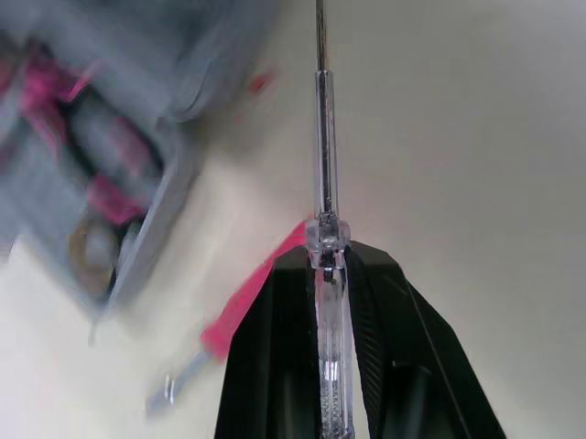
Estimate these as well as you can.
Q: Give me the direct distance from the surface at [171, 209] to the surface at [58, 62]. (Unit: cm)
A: 8.9 centimetres
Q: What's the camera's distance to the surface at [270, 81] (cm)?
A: 13.2 centimetres
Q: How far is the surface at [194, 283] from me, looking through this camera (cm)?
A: 16.9 centimetres
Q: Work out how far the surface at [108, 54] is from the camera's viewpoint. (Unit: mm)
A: 154 millimetres
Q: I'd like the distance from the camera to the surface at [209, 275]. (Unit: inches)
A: 6.5 inches
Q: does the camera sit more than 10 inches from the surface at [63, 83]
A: Nope
